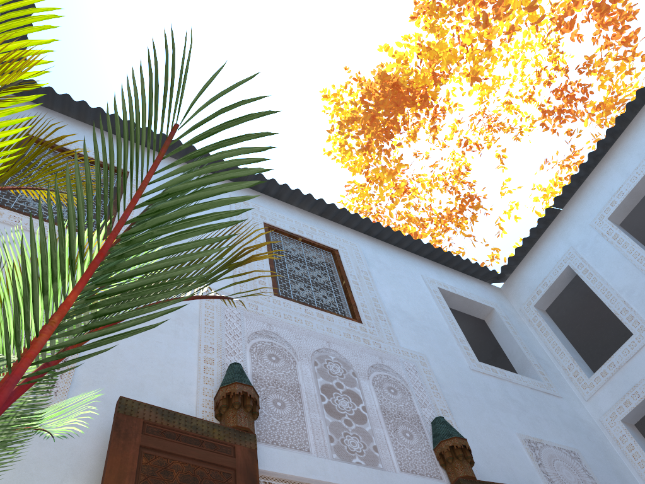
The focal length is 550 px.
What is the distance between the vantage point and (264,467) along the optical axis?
7.10 feet

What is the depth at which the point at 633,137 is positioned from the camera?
479 centimetres

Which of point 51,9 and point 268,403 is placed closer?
point 51,9

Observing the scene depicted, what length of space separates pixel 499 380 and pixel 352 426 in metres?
1.63

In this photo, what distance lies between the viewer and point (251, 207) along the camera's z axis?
4345 mm

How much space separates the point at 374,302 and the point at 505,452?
136 centimetres

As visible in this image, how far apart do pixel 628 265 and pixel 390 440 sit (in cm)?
273

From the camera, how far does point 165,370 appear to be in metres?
2.41

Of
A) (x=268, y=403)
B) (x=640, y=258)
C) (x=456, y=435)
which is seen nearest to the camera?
(x=268, y=403)

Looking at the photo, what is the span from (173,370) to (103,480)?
769 mm

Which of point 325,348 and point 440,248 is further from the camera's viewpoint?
point 440,248

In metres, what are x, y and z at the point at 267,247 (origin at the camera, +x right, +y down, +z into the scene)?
(-0.39, 0.04, 3.90)

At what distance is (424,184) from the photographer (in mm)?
9291

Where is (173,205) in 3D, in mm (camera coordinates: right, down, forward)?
(-246, -59, 932)

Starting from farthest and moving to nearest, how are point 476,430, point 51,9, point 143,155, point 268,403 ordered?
point 476,430 > point 268,403 > point 51,9 > point 143,155

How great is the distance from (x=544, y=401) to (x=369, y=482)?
2.10 metres

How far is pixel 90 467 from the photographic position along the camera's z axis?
6.02ft

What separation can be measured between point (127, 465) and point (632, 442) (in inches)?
137

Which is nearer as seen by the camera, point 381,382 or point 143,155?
point 143,155

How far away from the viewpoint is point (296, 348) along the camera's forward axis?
3018 mm

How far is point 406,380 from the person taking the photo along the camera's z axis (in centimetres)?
326

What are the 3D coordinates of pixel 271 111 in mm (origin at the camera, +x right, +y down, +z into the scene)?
(-89, -224, 1010)

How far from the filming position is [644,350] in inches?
154
